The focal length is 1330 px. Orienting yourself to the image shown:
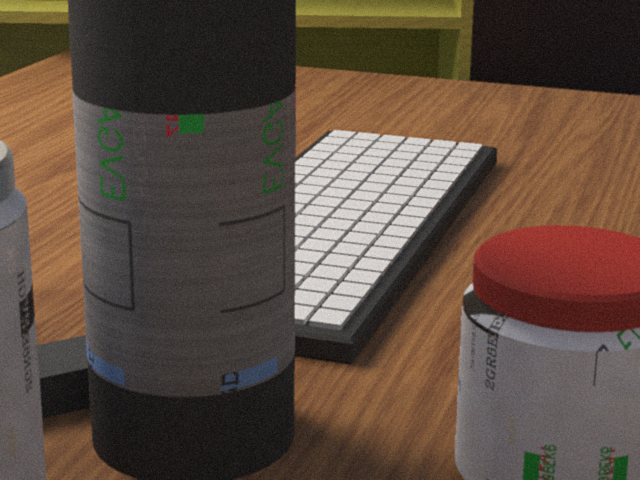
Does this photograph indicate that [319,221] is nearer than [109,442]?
No

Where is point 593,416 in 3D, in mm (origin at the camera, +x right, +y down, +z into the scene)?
(101, 65, 494)

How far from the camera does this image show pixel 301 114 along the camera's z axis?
1096 millimetres

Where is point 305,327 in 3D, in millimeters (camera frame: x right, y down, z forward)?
(-7, 43, 657)

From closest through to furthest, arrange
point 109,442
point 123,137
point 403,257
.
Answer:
point 123,137 → point 109,442 → point 403,257

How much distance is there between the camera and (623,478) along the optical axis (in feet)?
1.663

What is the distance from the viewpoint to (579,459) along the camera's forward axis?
0.501 metres

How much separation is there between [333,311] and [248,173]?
177mm

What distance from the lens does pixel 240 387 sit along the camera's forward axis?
53.4 cm

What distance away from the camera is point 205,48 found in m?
0.482

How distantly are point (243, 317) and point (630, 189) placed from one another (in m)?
0.465

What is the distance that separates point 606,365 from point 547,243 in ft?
0.215

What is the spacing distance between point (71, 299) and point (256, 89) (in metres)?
0.267

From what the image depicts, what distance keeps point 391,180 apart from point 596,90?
3.234 meters

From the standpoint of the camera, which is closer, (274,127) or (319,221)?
(274,127)

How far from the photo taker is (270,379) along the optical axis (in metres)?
0.544

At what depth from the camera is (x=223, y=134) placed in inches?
19.49

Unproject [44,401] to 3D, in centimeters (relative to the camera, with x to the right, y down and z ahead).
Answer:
(-12.2, 7.2, 59.2)

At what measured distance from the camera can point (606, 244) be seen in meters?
0.533

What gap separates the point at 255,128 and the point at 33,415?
13.5 centimetres

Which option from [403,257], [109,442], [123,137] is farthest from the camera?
[403,257]

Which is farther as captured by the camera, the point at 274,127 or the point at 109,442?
the point at 109,442

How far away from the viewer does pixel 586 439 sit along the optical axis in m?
0.498
